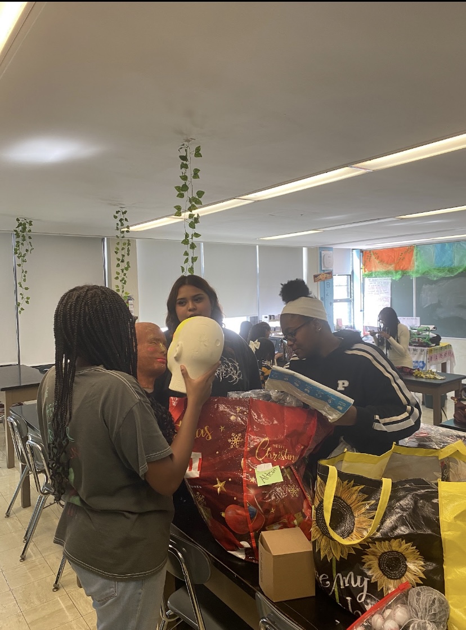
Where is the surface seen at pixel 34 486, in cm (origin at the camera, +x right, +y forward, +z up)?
(-166, 369, -143)

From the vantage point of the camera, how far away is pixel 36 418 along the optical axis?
308 cm

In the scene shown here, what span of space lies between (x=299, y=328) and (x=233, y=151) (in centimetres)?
129

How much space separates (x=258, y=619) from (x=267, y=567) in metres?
0.29

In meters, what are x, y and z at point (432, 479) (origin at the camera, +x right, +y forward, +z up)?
(0.55, 1.21, -0.45)

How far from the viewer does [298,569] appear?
3.53ft

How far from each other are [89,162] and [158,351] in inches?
68.9

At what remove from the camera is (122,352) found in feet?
3.95

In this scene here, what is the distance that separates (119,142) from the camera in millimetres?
2357

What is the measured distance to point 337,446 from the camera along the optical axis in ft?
4.99

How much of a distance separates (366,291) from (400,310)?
3.18 ft

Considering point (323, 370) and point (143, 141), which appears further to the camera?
point (143, 141)

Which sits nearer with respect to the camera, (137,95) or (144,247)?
(137,95)

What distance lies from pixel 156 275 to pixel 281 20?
573 cm

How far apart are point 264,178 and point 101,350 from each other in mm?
2385

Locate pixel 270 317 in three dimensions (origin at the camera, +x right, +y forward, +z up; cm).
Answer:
(72, 834, -4)

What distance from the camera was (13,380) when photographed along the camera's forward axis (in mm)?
4129

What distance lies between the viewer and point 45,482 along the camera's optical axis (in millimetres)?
2723

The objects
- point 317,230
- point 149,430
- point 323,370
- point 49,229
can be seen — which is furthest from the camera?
point 317,230

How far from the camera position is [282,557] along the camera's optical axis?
3.46 ft

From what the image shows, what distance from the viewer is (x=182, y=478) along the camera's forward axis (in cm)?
114

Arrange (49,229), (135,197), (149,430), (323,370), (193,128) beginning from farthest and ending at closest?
(49,229)
(135,197)
(193,128)
(323,370)
(149,430)

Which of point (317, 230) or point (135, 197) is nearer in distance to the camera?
point (135, 197)
